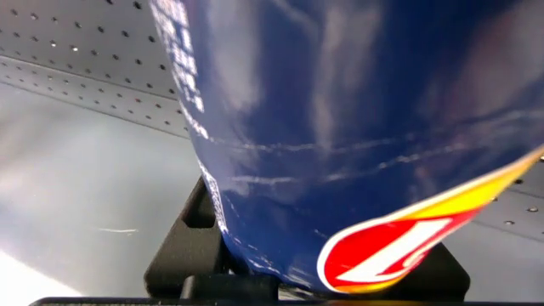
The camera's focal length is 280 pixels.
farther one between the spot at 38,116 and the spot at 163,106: the spot at 38,116
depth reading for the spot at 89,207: 29 centimetres
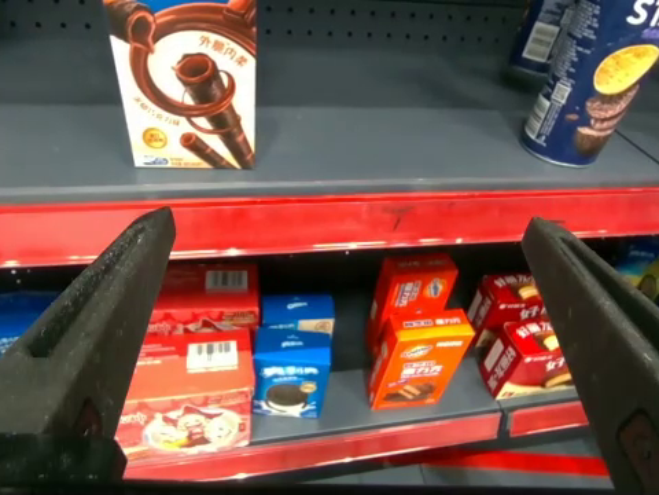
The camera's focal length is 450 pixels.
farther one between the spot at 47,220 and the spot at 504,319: the spot at 504,319
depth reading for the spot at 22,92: 37 centimetres
